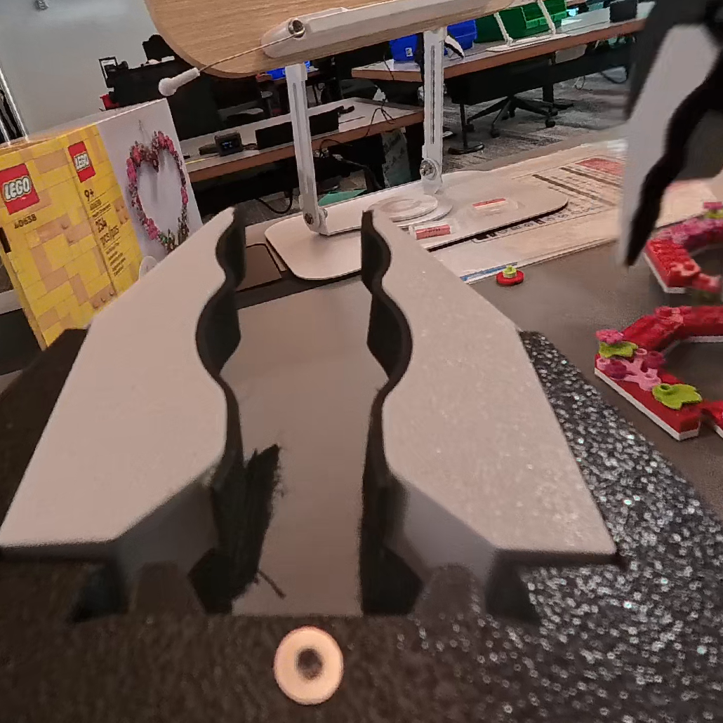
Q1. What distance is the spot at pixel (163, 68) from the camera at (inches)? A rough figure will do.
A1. 95in

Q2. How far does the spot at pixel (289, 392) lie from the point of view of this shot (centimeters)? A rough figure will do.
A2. 30cm

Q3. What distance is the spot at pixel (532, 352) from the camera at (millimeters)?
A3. 94mm

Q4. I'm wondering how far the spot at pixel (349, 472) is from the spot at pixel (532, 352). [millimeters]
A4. 158mm

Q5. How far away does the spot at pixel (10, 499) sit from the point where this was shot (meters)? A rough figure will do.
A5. 0.07m

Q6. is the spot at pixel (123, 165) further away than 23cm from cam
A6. yes

